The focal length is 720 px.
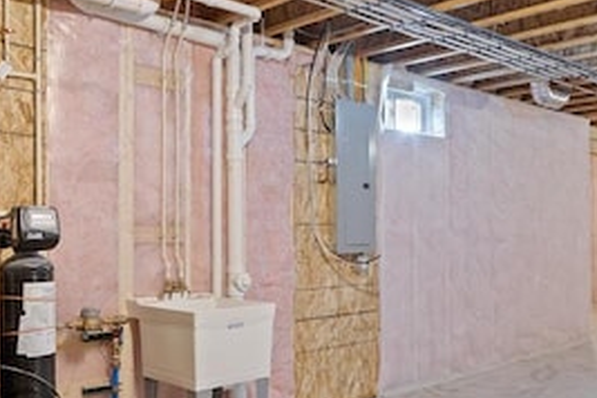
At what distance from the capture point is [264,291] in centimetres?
425

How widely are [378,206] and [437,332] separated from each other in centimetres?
117

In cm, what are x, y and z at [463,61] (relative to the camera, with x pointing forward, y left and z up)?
(537, -122, 101)

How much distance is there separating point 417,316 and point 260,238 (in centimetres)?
166

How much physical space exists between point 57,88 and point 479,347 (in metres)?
4.04

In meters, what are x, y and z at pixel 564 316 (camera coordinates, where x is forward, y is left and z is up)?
(7.01, -2.61, -1.16)

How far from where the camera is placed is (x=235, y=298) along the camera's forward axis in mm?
3912

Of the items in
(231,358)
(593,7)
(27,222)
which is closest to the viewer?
(27,222)

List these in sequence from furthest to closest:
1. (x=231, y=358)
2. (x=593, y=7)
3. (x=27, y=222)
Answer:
(x=593, y=7), (x=231, y=358), (x=27, y=222)

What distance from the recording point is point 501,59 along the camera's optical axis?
479 centimetres

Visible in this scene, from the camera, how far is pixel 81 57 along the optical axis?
3.47 metres

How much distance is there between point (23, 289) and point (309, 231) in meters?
2.20

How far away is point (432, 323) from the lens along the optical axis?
5.45m

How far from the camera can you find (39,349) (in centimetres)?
270

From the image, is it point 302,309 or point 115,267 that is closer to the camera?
point 115,267

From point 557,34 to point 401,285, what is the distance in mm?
2048

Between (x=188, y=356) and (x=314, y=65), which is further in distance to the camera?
(x=314, y=65)

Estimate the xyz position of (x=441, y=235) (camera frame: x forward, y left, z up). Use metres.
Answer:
(5.57, -1.11, -0.29)

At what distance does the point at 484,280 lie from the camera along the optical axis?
600 cm

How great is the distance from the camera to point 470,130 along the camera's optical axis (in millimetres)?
5945

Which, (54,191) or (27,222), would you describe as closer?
(27,222)

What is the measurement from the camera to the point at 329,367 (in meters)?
4.63

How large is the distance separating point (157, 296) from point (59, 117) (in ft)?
3.39
